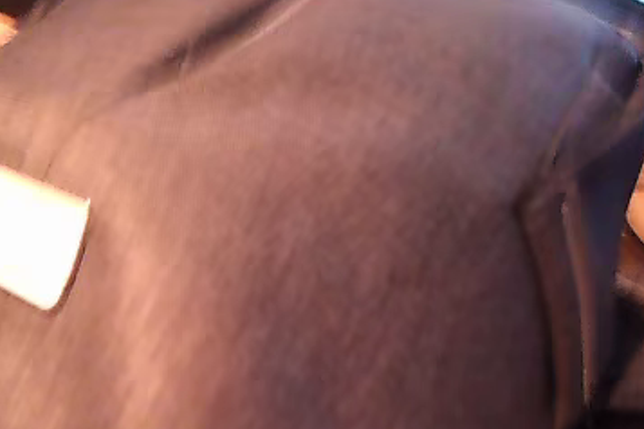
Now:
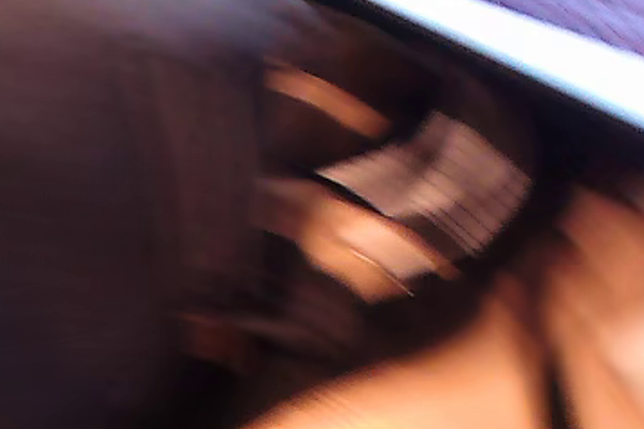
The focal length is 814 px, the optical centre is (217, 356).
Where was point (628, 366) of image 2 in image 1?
out of view
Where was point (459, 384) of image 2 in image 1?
out of view
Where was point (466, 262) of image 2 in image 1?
out of view
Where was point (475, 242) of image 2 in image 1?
out of view
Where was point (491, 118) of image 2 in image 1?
out of view
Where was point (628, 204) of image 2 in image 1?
out of view
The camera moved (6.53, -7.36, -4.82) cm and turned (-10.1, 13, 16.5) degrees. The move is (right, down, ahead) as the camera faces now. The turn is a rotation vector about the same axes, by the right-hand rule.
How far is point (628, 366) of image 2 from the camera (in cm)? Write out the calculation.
In image 1: out of view, so can't triangulate
Depth by eye ≈ 47.6 cm
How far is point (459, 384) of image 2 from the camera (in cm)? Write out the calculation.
In image 1: out of view, so can't triangulate
Depth by eye ≈ 48.0 cm
